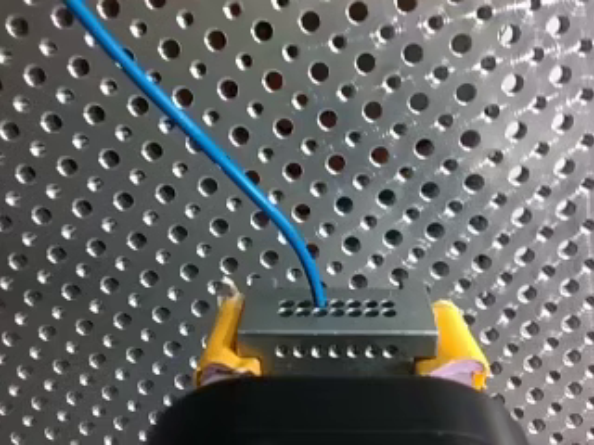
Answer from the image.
If I'm looking through this camera, how far away is the point at (539,414)?
about 29.1 cm
I'm trying to tell which is farther from the camera, the point at (273,149) or the point at (227,340).
the point at (273,149)
What's the additional depth of the point at (103,368) compared with the grey rectangular connector located at (336,323)?
about 17.5 cm
What's the depth of the point at (208,58) in this frame?
about 24.2 cm
Work out how far the point at (166,130) is from the camera's viewpoint.
about 25.6 cm
Estimate how far the point at (208,58) lies from the grey rectangular connector located at (336,323) in the physical scene.
about 15.7 cm
